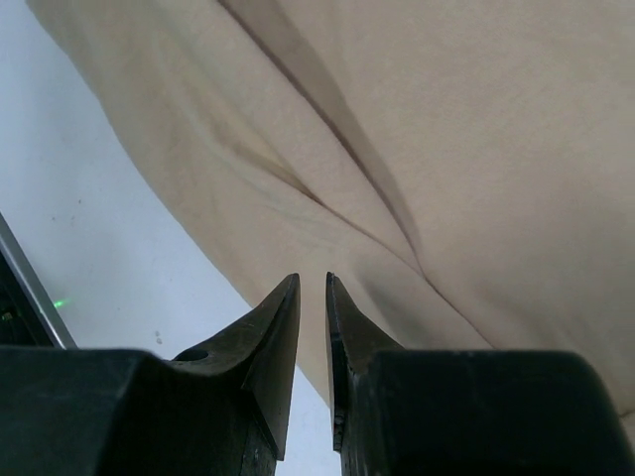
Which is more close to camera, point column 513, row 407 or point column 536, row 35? point column 513, row 407
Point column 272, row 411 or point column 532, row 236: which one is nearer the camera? point column 272, row 411
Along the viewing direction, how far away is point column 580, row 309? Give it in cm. 15.2
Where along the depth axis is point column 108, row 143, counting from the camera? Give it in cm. 26.3
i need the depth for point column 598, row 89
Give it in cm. 14.1
